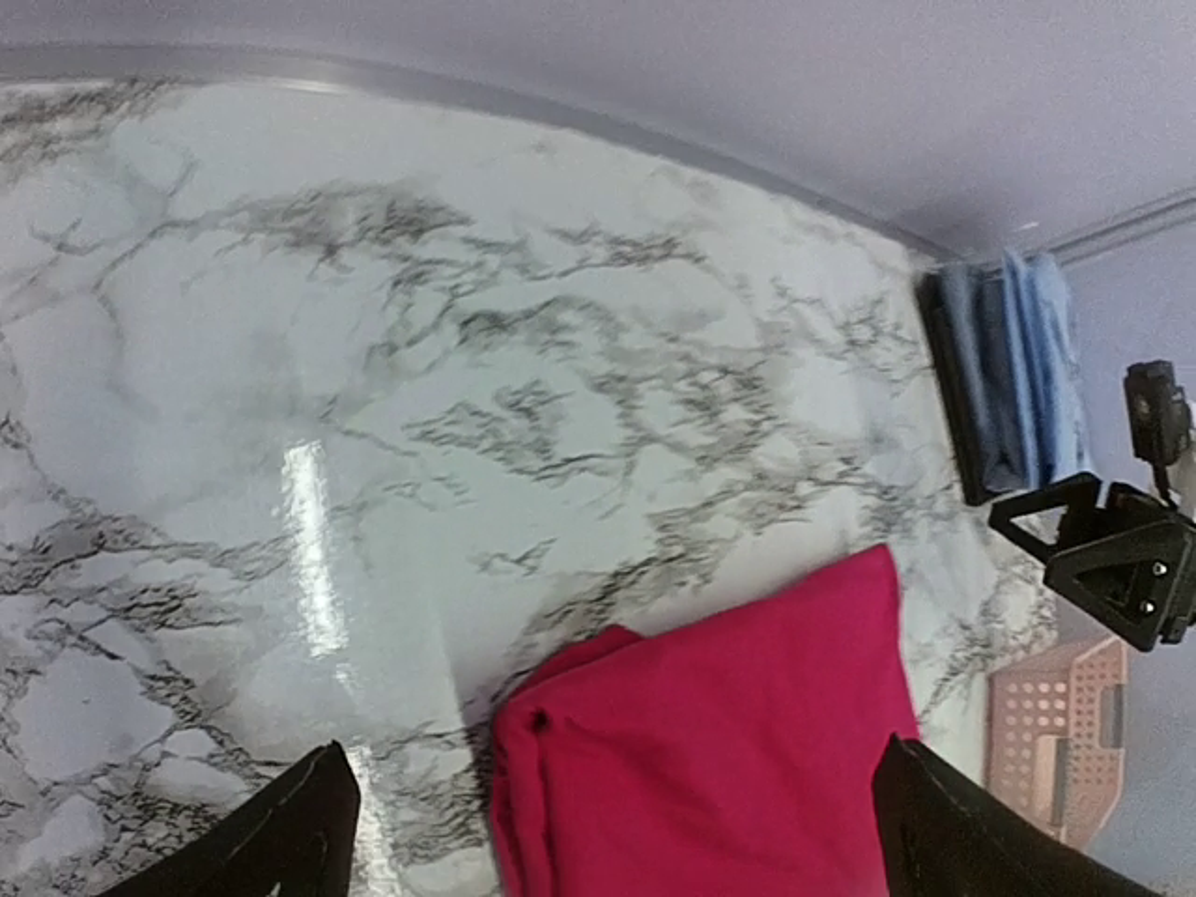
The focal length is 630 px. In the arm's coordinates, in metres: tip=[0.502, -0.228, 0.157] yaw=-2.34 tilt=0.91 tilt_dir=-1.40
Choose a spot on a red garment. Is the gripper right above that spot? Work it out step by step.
Red garment: at (696, 761)
Where the gripper would land: (382, 699)
Offset right in the image ≈ 0.122 m
Offset up in the image ≈ -0.031 m
Image right, in the arm's axes = (cos(yaw), sin(yaw)) = (cos(-2.34), sin(-2.34)) = (-0.696, -0.718)
Image up, in the arm's axes = (-sin(yaw), cos(yaw)) = (0.718, -0.696)
Move = offset right × image right + offset up × image up = 0.122 × (-0.696, -0.718) + (-0.031) × (0.718, -0.696) = (-0.107, -0.066) m
New position = tip + move = (0.502, -0.228) + (-0.107, -0.066) = (0.395, -0.294) m
Distance to move = √((-0.107)² + (-0.066)²) = 0.126 m
Lined up (within 0.02 m)? 0.126 ≥ 0.02, so no
